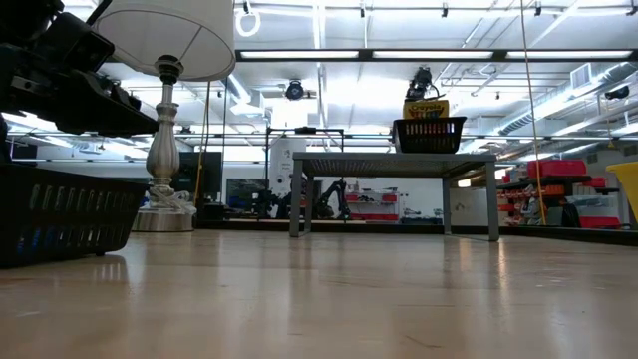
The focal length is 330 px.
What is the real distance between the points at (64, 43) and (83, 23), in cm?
3.0
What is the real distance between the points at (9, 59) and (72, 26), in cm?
8.9
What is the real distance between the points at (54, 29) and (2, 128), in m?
0.17
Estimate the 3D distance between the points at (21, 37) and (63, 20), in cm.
6.8
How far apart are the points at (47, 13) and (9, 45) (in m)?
0.13
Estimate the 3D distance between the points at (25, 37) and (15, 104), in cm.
11.1
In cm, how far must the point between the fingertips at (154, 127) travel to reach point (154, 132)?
1.2
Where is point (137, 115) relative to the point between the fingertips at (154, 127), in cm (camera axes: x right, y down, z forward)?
-0.9, -1.0, -1.7
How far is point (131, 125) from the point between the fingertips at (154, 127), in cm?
2.3
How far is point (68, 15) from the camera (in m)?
0.33
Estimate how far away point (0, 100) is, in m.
0.26
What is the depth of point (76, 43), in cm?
33.3
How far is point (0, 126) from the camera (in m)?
0.41
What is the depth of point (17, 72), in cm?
26.5
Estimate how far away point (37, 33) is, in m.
0.36
